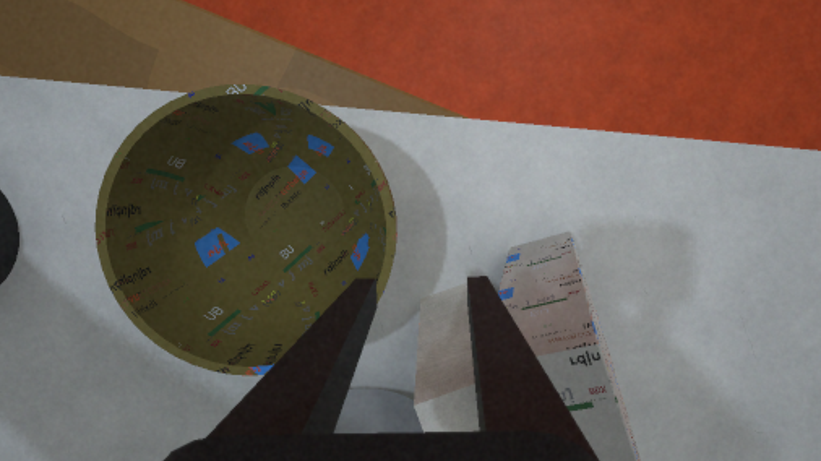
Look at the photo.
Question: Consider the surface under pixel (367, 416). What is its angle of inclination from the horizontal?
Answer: 90°

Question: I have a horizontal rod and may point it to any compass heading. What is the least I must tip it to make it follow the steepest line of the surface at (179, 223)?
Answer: 60°

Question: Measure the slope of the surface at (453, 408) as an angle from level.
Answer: 0°

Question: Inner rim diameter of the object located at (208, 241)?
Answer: 12 cm

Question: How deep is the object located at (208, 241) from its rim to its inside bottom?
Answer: 7 cm

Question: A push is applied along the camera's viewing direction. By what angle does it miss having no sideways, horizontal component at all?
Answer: 10°

